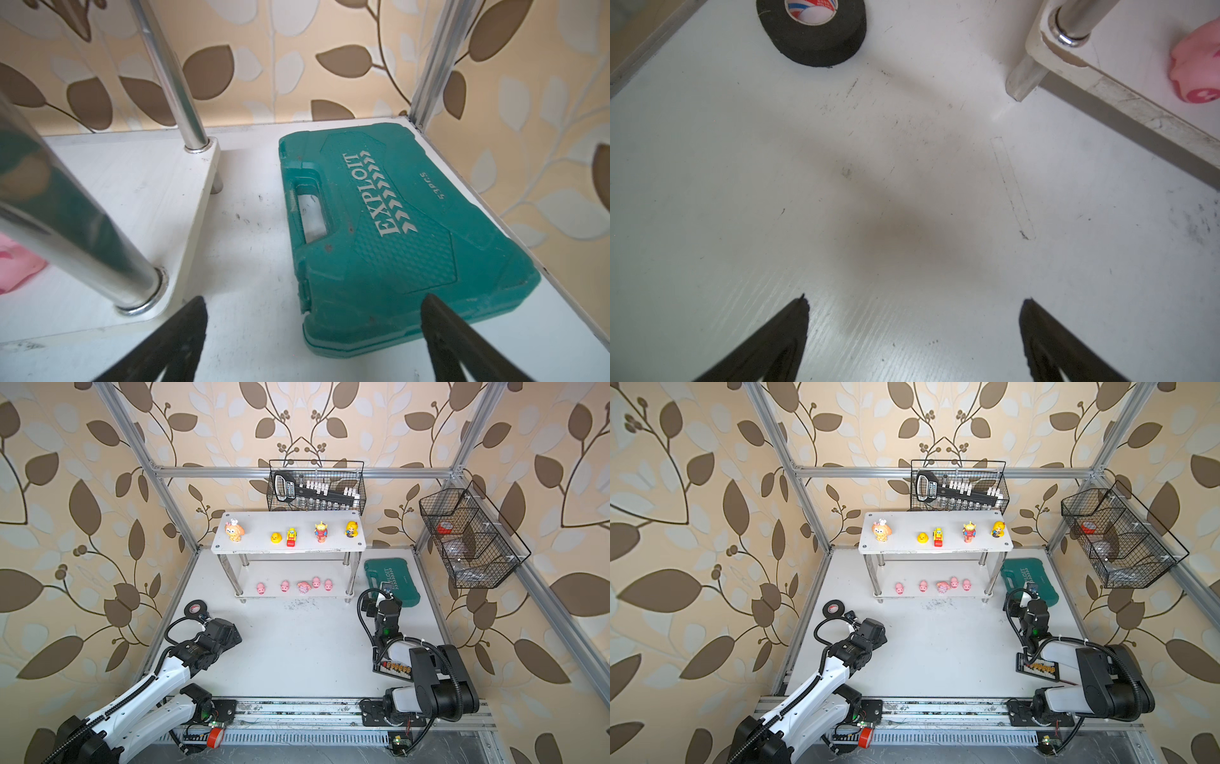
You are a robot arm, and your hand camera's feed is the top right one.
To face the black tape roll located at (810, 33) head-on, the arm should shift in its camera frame up.
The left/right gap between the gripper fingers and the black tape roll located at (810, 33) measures 85 millimetres to the left.
